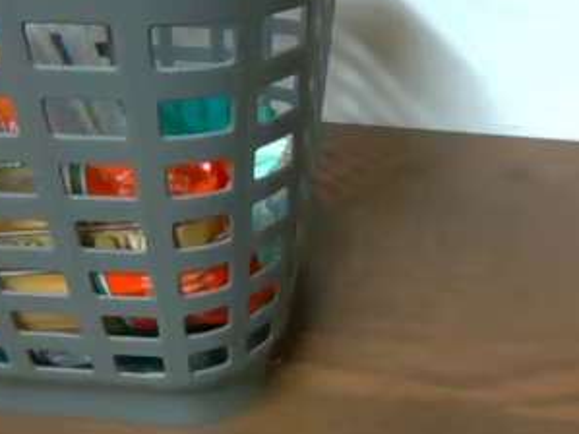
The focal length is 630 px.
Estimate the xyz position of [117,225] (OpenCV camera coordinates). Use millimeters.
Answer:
(-59, 3, 223)

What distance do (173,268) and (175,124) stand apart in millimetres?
53

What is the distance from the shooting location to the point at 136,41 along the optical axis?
0.581 ft

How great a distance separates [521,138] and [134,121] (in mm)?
481

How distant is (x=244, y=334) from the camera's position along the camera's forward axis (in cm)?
26.7

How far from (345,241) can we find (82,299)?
0.23m

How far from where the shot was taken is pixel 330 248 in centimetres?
43.0

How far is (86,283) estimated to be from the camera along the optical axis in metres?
0.23

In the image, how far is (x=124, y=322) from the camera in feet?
0.83

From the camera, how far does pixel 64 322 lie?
256 mm

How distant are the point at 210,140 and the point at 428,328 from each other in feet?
0.68

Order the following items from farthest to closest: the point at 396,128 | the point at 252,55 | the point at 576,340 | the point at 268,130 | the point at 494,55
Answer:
1. the point at 396,128
2. the point at 494,55
3. the point at 576,340
4. the point at 268,130
5. the point at 252,55

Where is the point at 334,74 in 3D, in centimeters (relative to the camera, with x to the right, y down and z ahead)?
(4.4, -13.6, 60.3)

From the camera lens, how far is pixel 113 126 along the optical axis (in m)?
0.21

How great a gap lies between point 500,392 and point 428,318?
6.5 cm

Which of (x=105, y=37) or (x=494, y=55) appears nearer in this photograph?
(x=105, y=37)

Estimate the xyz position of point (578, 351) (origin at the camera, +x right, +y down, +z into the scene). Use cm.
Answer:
(16.2, 7.5, 33.8)

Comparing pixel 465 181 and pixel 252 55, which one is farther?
pixel 465 181

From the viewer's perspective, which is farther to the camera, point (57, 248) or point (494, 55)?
point (494, 55)

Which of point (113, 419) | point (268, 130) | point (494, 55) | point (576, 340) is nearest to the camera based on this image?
point (268, 130)

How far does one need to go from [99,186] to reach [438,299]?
0.23 metres

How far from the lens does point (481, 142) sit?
22.82 inches

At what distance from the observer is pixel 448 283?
1.290 ft
